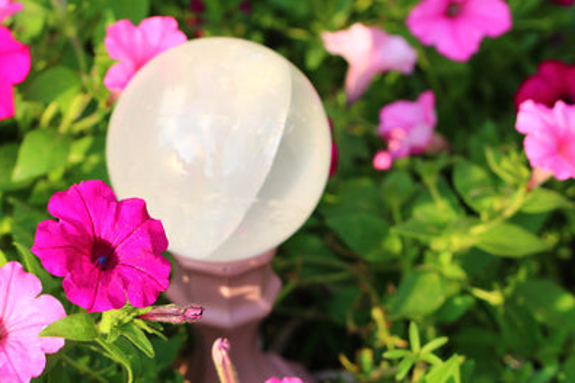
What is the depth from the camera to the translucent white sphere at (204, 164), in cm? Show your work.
Edges: (105, 147), (331, 147)
Real size across the view ≈ 10.7 cm
Size in pixels = 331 − 105 = 226 px
Focal length ≈ 1740 px
Depth = focal length × real size / size in pixels = 1740 × 10.7 / 226 = 82.4 cm
